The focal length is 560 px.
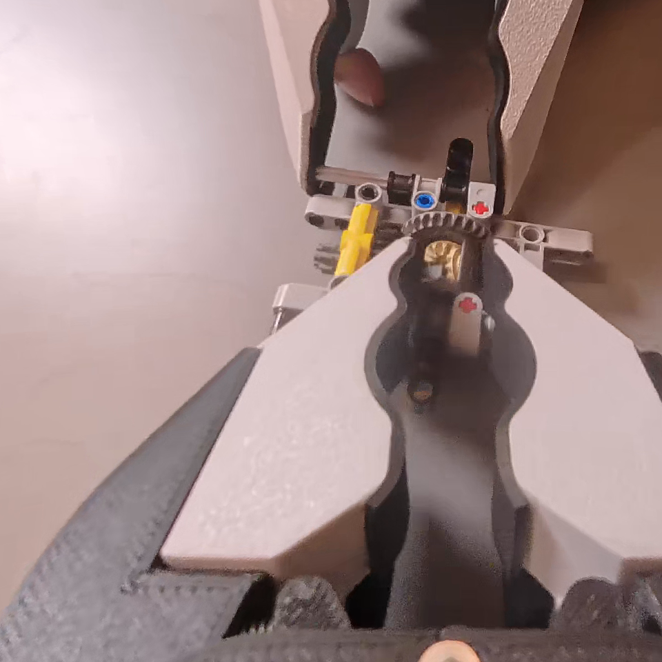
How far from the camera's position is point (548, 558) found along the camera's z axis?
6.7 centimetres

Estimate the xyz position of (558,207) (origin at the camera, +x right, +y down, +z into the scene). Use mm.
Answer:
(78, -42, 176)

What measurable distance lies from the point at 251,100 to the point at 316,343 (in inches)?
5.49

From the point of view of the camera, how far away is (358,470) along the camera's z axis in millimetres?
76

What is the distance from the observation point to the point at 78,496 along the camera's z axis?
167 millimetres

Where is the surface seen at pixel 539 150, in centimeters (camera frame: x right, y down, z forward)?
(7.5, -6.4, 18.4)

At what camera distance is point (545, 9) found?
13.3 cm

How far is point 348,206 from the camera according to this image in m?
0.167

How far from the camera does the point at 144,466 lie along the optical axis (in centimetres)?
8.3

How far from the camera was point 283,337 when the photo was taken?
0.336 feet

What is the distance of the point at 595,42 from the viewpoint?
197 millimetres

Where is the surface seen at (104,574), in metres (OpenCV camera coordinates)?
(-0.024, 0.027, 0.071)

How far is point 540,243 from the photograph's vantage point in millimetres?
153
